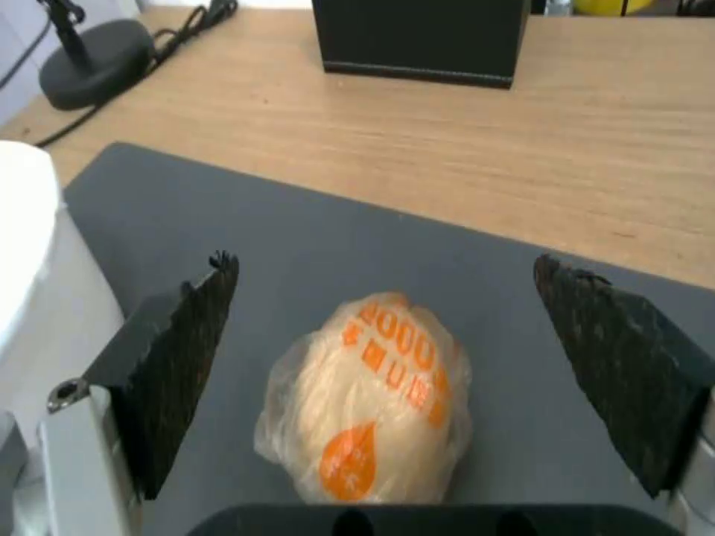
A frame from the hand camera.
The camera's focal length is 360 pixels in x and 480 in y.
Question: Which one is more distant from the lens: the wad at [372, 398] or point [244, 480]?
Answer: It's point [244, 480].

Question: Which one is more distant from the lens: point [421, 93] or point [413, 226]?
Answer: It's point [421, 93].

Question: Which one is more distant from the lens: point [163, 169] or point [506, 459]?
Answer: It's point [163, 169].

Question: Which one is more distant from the lens: point [226, 397] or point [529, 68]?
Answer: It's point [529, 68].

Question: Length of the straight line joining point [244, 480] and point [163, 169] (inches)?
Answer: 9.8 inches

Question: How far is point [226, 397] away from point [529, 68] (inches)?
Answer: It comes to 12.7 inches.

